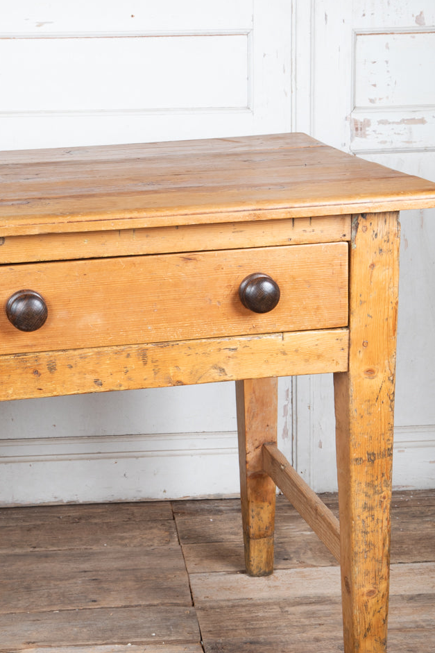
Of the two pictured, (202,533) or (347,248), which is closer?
(347,248)

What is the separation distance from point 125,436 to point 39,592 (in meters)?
0.56

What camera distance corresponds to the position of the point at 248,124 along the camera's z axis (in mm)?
2255

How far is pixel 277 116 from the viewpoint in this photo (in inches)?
88.9

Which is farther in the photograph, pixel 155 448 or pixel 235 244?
pixel 155 448

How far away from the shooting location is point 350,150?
2303 millimetres

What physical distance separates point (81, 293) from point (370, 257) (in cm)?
43

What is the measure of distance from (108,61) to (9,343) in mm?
1187

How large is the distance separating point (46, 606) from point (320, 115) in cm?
137

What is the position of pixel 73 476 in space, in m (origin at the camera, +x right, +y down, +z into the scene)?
(-0.39, 0.41, 2.36)

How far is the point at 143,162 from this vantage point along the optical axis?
1.64 metres

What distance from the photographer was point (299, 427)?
7.91ft

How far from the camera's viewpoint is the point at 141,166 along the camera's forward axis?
1587 millimetres

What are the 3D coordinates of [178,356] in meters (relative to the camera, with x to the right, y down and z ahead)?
(-0.06, 0.04, 1.28)

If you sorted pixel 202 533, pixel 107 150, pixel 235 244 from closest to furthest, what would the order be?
pixel 235 244 < pixel 107 150 < pixel 202 533

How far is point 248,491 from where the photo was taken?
1.95 m

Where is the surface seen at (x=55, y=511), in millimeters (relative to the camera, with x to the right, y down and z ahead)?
(-435, 496, 2323)

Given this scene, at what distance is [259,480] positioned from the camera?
6.36ft

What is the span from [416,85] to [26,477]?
4.78 ft

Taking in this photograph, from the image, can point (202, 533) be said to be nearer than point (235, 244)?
No

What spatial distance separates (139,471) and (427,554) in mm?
788

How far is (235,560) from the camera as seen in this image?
2.05m

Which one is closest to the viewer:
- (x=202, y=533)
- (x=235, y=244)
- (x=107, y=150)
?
(x=235, y=244)
